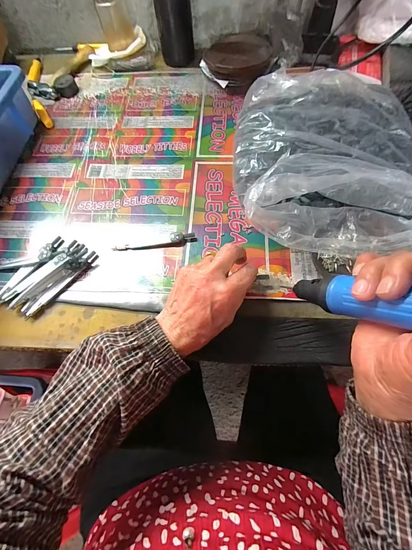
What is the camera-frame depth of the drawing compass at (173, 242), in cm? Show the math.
Edge pixels: (113, 247), (197, 238)
Physical span across the view ≈ 11.4 cm
Apparent span = √((197 − 113)² + (247 − 238)²) = 84 px
Focal length ≈ 260 px
Distance from the camera = focal length × physical span ÷ apparent span = 260 × 11.4 ÷ 84 = 35.3 cm
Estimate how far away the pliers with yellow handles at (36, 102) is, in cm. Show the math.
Edge pixels: (34, 58), (48, 129)
Physical span across the view ≈ 13.7 cm
Apparent span = √((48 − 34)² + (129 − 58)²) = 72 px
Distance from the camera = focal length × physical span ÷ apparent span = 260 × 13.7 ÷ 72 = 49.5 cm
